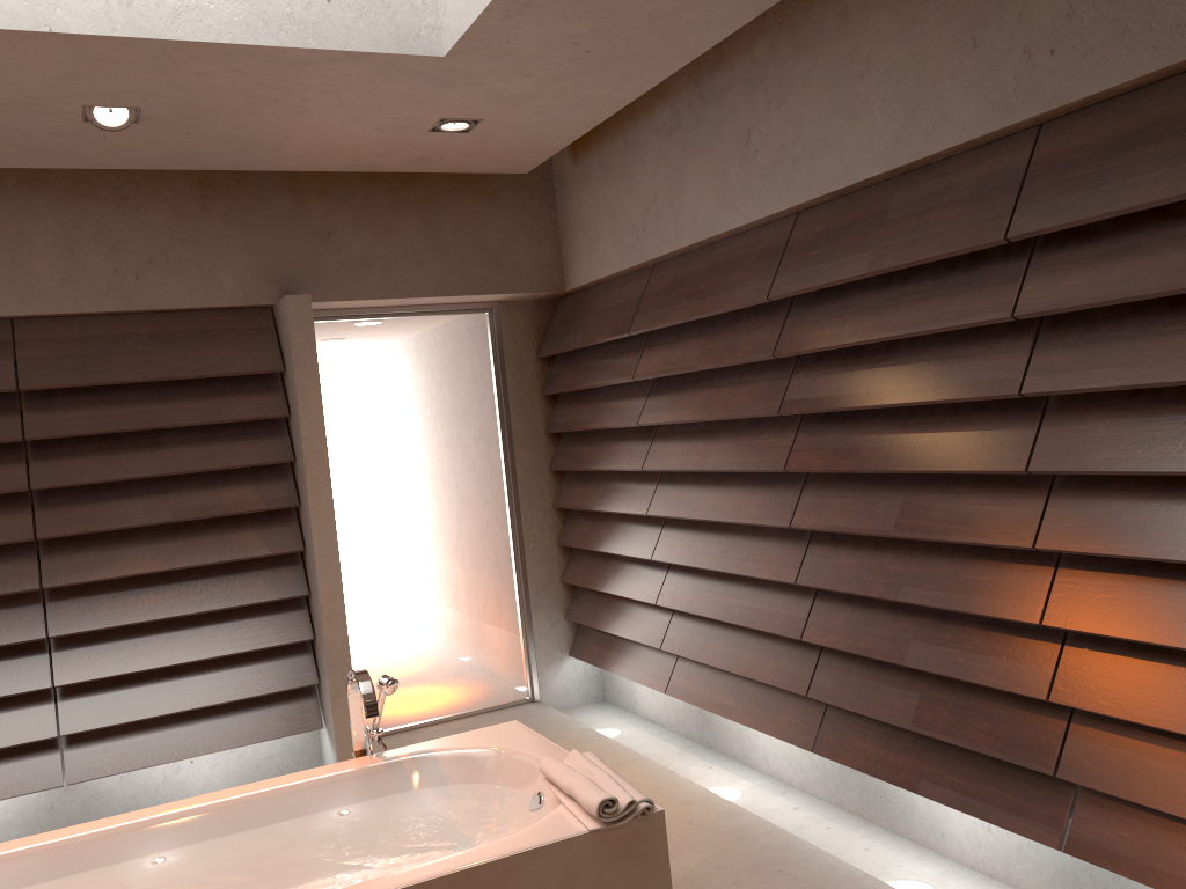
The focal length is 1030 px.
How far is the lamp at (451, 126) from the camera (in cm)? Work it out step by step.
Opposite edges: (432, 125), (476, 126)
Physical size ≈ 16.0 cm
Apparent size = √((476 - 432)² + (126 - 125)²) = 44 px
Depth = focal length × physical size / apparent size = 1030 × 16.0 / 44 = 374.5 cm
